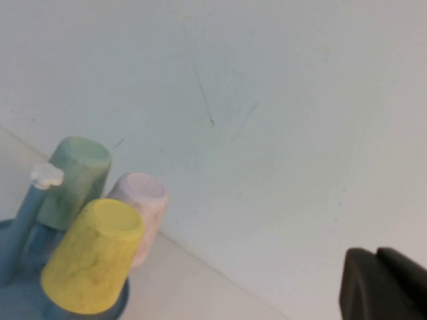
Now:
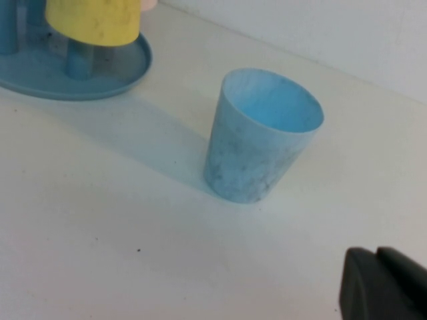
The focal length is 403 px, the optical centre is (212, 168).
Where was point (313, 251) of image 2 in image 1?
out of view
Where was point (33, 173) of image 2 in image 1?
out of view
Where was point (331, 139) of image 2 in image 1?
out of view
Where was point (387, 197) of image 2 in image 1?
out of view
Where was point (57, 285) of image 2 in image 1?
out of view
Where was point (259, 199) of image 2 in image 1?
out of view
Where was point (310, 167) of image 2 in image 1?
out of view
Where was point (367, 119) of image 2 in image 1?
out of view
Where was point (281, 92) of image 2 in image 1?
out of view
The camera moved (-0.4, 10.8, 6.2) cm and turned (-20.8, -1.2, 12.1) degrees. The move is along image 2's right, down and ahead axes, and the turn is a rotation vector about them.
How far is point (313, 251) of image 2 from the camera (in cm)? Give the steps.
In image 1: out of view, so can't triangulate
Depth ≈ 30.0 cm
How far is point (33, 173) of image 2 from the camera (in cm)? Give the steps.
In image 1: out of view, so can't triangulate
Depth ≈ 28.1 cm
